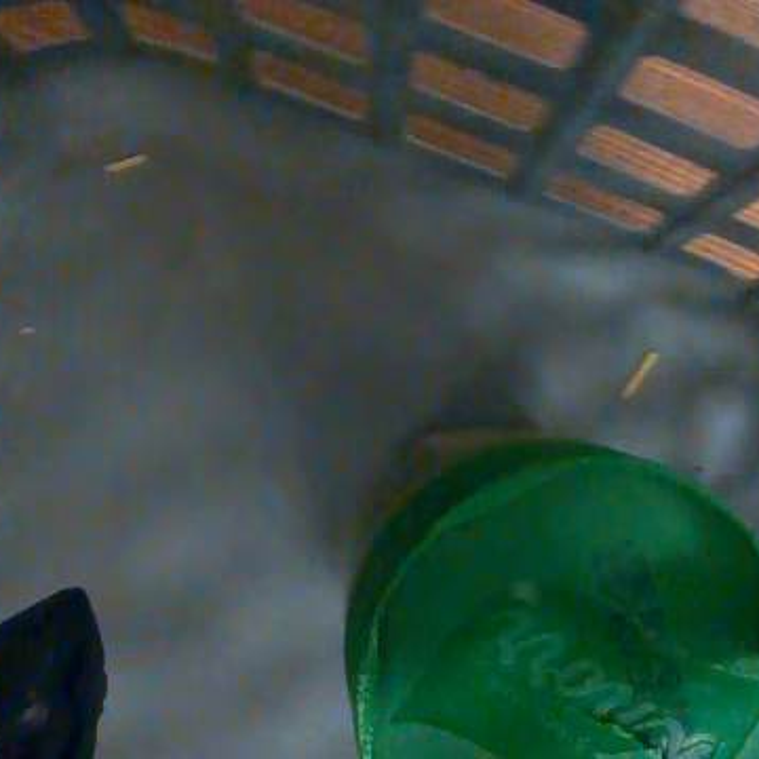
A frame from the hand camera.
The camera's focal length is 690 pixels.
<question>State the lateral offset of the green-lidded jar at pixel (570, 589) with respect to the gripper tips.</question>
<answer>1.8 centimetres right</answer>
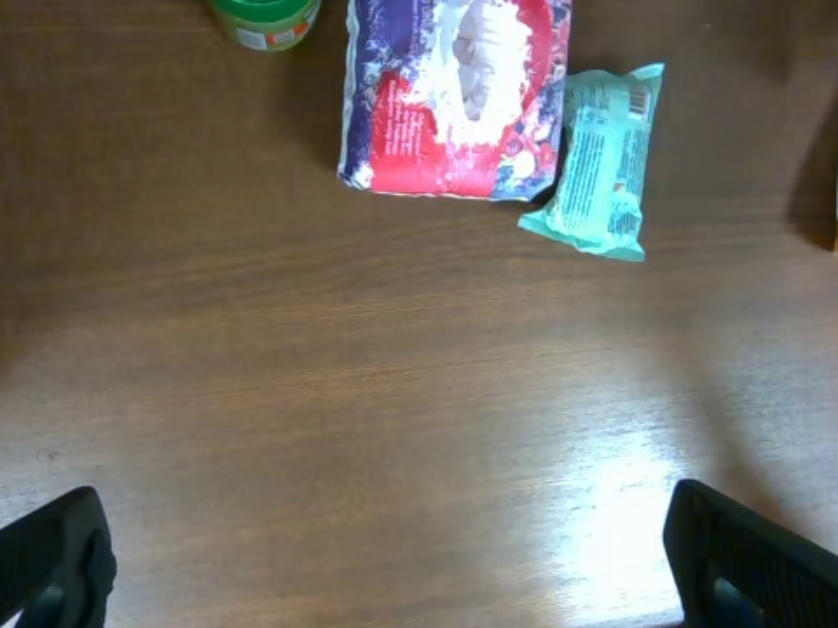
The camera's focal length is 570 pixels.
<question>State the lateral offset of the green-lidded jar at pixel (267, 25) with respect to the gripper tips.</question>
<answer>6.5 centimetres left</answer>
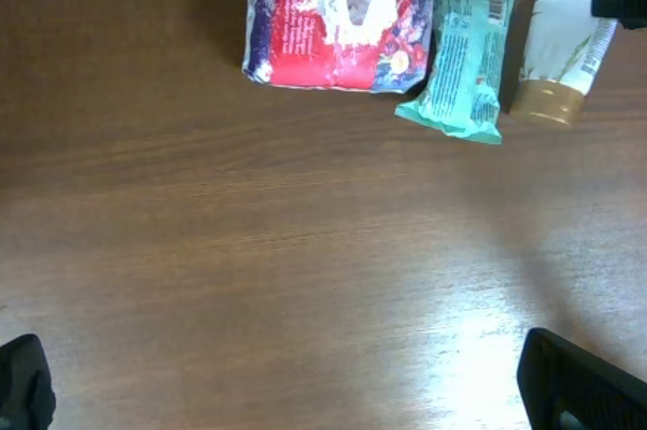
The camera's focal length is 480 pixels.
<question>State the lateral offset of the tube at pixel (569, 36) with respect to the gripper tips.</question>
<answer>20.9 centimetres right</answer>
